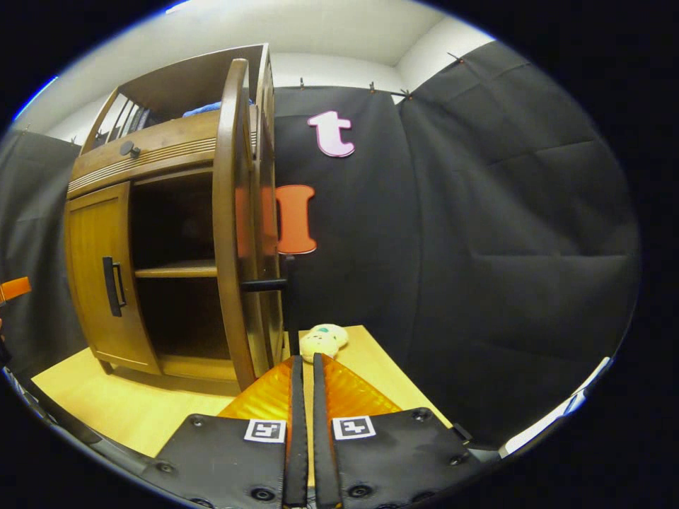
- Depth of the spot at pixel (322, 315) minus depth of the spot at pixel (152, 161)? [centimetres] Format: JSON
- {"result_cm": 69.2}
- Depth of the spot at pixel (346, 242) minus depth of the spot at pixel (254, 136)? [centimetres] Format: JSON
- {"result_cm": 62.9}
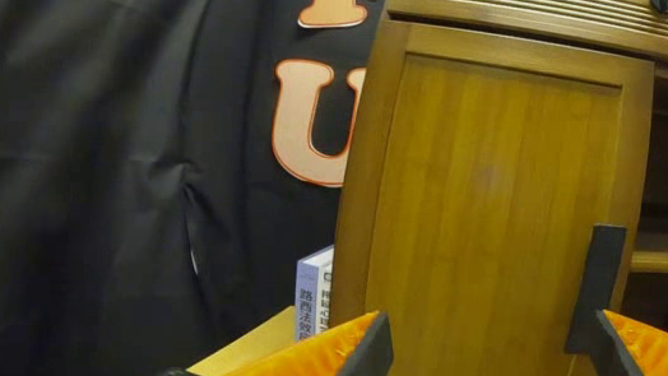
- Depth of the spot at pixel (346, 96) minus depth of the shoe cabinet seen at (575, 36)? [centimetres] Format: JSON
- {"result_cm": 59.4}
